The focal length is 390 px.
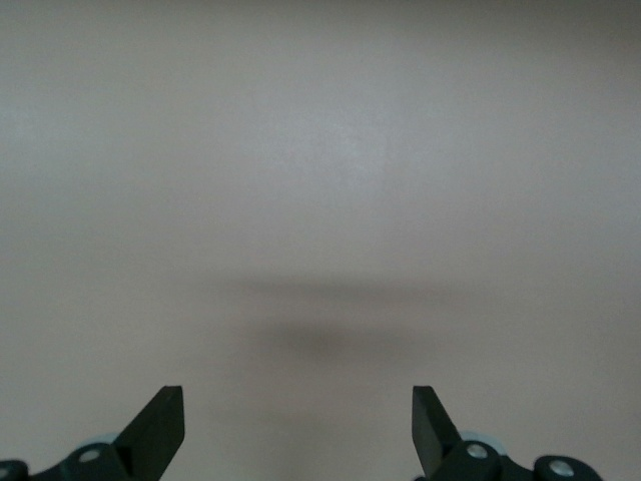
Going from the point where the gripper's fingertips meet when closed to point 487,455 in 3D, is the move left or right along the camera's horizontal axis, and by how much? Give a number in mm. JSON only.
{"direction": "right", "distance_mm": 53}

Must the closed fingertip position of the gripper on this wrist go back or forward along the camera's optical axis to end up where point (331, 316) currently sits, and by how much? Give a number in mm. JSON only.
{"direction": "forward", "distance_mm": 419}

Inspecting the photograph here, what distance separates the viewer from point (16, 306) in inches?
24.08

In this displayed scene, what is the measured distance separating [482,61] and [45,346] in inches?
30.96

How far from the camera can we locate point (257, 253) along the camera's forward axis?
0.578 m

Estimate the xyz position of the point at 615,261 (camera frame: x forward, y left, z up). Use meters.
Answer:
(0.548, -0.416, -0.023)

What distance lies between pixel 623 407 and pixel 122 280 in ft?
2.553

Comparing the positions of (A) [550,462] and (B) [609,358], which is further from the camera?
(B) [609,358]

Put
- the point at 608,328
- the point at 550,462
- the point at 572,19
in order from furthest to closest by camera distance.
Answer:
the point at 608,328, the point at 572,19, the point at 550,462

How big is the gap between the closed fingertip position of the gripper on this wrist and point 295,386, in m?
0.463

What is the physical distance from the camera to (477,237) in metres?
0.556

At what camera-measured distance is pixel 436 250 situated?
56.1 cm

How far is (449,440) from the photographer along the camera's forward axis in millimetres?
113

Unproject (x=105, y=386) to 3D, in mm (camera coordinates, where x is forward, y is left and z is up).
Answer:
(619, 350, -227)

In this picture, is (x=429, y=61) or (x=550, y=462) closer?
(x=550, y=462)

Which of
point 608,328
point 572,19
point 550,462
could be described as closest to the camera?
point 550,462

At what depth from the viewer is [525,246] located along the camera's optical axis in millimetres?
553

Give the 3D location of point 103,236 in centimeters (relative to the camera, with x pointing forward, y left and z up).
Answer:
(59.0, 33.6, 1.2)

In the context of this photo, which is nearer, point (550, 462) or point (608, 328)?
point (550, 462)

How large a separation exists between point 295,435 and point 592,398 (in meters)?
0.451

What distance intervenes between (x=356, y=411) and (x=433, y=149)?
0.408m

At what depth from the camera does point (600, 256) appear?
21.58 inches

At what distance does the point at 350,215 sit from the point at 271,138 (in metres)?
0.158

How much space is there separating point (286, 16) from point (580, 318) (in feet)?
1.970

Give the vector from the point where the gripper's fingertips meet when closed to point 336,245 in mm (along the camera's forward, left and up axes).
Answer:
(405, -28, 62)

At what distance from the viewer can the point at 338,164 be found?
55.5 centimetres

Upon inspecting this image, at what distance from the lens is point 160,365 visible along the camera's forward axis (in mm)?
608
